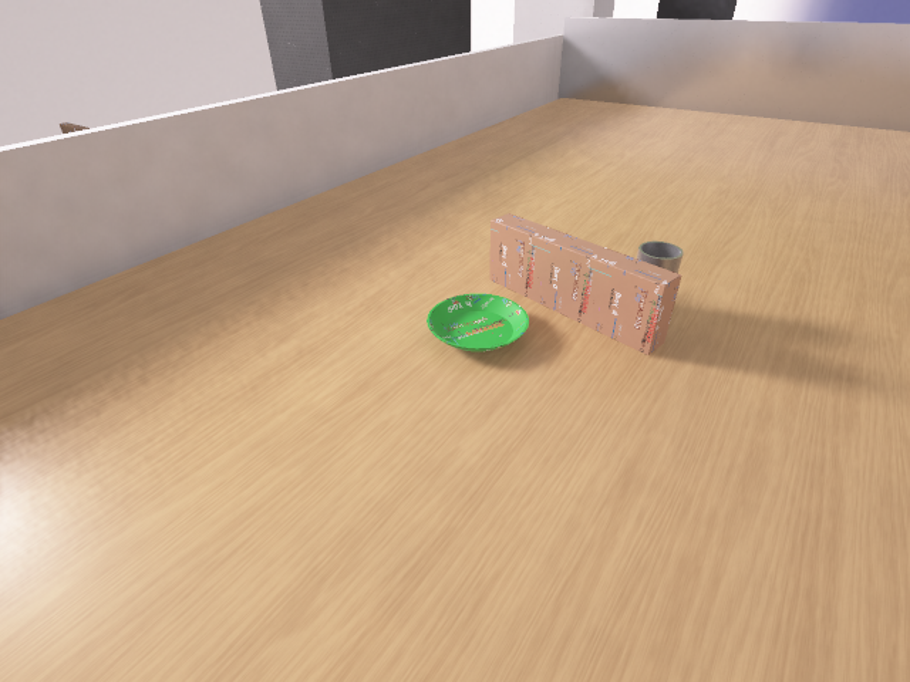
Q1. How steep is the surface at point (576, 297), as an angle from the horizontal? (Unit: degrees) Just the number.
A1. 90

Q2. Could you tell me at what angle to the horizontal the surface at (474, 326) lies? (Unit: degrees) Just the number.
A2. 0

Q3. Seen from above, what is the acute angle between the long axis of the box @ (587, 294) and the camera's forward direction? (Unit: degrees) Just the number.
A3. 42

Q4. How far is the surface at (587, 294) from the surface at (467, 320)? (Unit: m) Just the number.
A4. 0.12

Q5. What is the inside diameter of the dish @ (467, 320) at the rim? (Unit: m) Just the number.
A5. 0.09

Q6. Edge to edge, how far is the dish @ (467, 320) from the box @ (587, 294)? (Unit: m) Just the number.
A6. 0.04

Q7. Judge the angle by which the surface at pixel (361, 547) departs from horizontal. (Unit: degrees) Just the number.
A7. 0

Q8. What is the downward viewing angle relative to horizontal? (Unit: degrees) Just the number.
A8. 35

